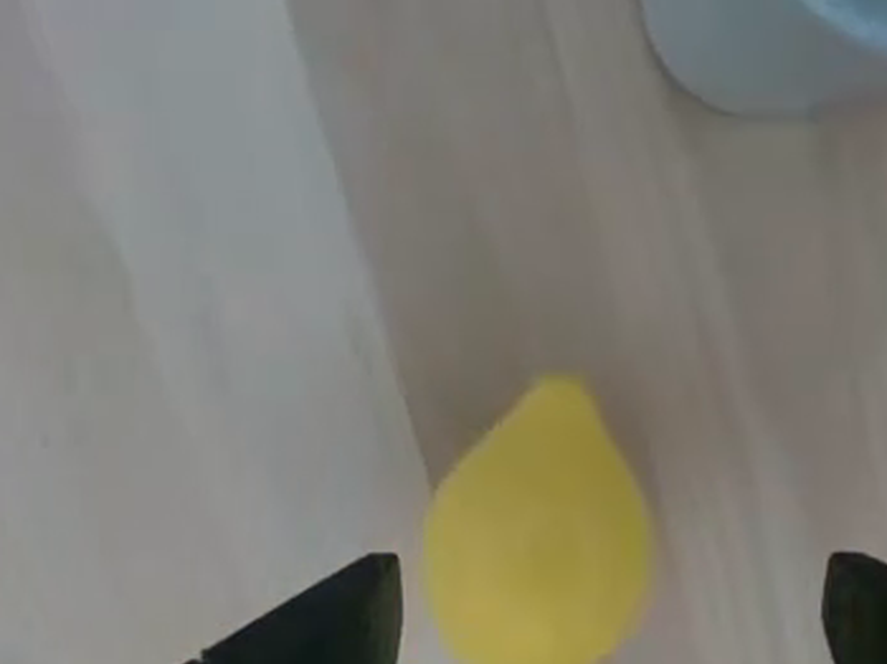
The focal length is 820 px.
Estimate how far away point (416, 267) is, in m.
0.164
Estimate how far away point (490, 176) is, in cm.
16.1
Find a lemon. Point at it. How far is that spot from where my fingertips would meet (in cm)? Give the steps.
Where the fingertips would meet: at (622, 598), depth ≈ 11.0 cm
Lemon: at (538, 541), depth ≈ 13.8 cm
Ahead = object depth - fingertip depth = 13.8 - 11.0 = 2.8 cm
Right of the fingertips ≈ -1.1 cm
Down from the fingertips ≈ -0.5 cm
Distance = sqrt(ahead^2 + right^2 + down^2) = sqrt(2.8^2 + (-1.1)^2 + (-0.5)^2) = 3.0 cm
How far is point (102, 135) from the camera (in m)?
0.156
